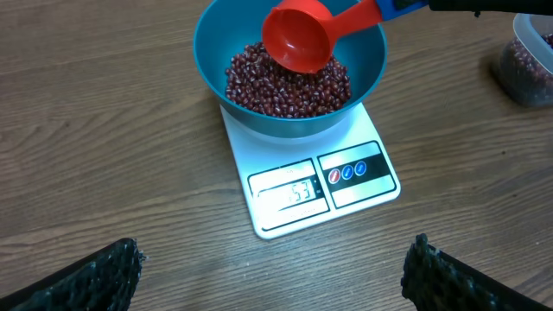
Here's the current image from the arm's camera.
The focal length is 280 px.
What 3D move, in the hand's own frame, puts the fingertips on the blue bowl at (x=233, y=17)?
left 4 centimeters, up 7 centimeters, forward 24 centimeters
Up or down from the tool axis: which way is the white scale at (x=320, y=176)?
down
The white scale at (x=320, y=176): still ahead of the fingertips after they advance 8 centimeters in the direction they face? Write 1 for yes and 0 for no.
1
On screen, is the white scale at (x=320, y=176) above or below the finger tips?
above
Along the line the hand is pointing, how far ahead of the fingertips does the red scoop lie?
19 centimeters
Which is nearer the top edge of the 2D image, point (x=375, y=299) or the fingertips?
the fingertips
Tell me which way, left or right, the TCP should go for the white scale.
right
